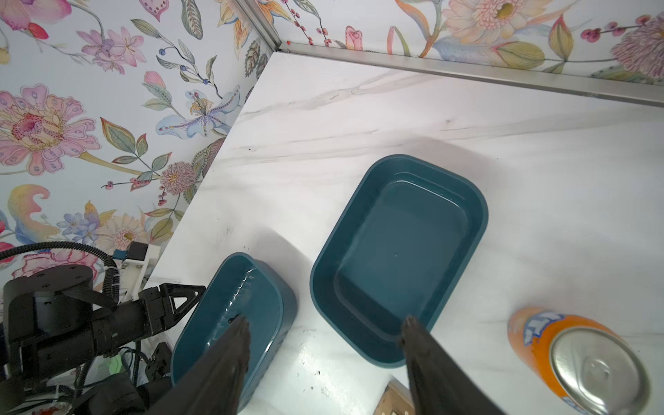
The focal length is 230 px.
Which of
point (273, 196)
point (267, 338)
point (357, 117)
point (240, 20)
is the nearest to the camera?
point (267, 338)

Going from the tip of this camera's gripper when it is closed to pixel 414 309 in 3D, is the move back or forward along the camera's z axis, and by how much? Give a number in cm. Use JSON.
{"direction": "forward", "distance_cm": 23.6}

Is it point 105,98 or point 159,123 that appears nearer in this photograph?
point 105,98

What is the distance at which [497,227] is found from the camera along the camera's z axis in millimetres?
318

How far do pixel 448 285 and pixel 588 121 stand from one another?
0.280m

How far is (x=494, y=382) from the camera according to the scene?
0.905 ft

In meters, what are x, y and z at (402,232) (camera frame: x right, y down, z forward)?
(0.125, 0.052, 0.368)

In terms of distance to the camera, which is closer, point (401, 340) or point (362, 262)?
point (401, 340)

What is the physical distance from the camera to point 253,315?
0.441 meters

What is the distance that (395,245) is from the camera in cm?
36.7

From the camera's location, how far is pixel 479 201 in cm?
28.0

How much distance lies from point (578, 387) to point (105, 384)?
1.945ft

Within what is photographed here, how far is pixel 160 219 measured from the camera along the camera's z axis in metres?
0.641

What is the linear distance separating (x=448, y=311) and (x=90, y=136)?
28.13 inches

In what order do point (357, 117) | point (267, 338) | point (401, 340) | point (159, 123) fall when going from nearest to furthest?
point (401, 340)
point (267, 338)
point (357, 117)
point (159, 123)

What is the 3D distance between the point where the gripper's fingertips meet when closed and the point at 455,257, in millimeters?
293

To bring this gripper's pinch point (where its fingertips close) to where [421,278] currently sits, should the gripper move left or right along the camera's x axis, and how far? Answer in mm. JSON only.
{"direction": "right", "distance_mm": 142}

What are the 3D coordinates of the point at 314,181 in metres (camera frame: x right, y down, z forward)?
(-0.021, -0.030, 0.470)

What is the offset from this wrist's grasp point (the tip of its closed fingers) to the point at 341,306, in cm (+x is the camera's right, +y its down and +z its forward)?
(2.9, 11.2, 27.0)

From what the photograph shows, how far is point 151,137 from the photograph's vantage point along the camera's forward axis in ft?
1.821

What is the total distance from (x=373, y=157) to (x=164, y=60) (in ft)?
1.658

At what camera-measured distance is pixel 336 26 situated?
0.516m

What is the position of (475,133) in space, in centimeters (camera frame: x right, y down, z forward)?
(23.7, -9.3, 36.4)

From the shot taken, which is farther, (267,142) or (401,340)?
(267,142)

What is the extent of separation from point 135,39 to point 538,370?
763 millimetres

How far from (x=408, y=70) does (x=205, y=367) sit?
1.688 feet

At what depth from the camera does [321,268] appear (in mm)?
358
